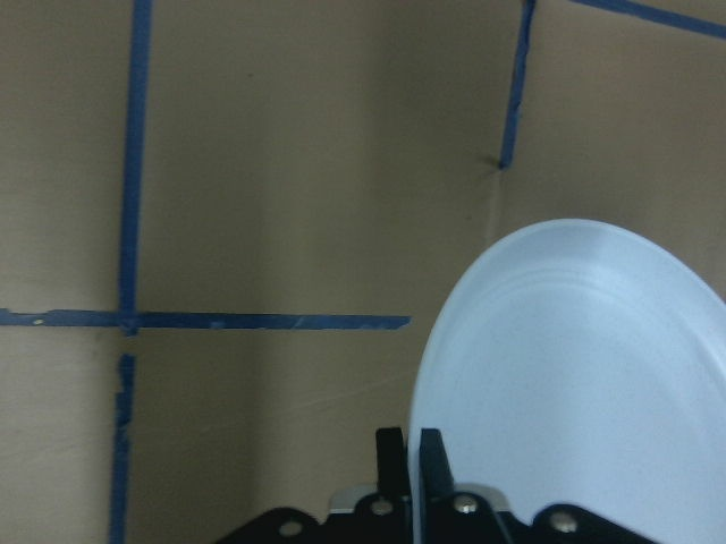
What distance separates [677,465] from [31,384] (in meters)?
0.34

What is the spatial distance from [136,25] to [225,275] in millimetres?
152

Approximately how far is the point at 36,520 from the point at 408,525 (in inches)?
12.63

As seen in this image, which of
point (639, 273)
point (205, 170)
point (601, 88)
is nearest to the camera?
point (639, 273)

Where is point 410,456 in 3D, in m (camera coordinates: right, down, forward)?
(0.012, 0.051, 0.148)

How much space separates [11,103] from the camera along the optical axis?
0.938 feet

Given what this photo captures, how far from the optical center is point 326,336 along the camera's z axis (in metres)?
0.36

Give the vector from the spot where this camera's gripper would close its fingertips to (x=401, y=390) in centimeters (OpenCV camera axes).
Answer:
(1.3, 2.7, 22.2)

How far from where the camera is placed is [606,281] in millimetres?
203

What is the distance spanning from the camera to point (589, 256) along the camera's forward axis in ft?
0.66

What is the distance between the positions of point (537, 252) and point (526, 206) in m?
0.20

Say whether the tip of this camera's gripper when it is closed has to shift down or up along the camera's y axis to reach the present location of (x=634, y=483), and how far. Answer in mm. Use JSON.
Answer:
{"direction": "down", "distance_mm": 25}

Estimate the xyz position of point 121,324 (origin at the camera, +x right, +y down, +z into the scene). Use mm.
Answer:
(-149, 31, 321)

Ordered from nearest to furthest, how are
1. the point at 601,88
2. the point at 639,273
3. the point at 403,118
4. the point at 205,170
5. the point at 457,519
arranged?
the point at 457,519 → the point at 639,273 → the point at 205,170 → the point at 403,118 → the point at 601,88

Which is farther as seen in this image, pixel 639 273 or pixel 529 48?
pixel 529 48

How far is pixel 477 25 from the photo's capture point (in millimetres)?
354

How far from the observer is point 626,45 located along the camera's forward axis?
39.0 centimetres

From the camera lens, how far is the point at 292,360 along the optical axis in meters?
0.36

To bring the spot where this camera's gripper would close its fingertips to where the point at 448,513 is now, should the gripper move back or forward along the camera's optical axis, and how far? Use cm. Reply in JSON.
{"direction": "back", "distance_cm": 5.0}

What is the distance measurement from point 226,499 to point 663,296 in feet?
0.98

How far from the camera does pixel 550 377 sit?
0.643ft

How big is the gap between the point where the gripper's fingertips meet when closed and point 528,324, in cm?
7.1

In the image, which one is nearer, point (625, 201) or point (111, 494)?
point (111, 494)

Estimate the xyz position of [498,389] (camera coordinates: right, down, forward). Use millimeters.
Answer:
(48, 42, 190)

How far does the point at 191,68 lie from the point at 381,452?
0.853 ft

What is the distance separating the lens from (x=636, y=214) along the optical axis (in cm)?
41.8

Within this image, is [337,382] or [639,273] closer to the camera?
[639,273]
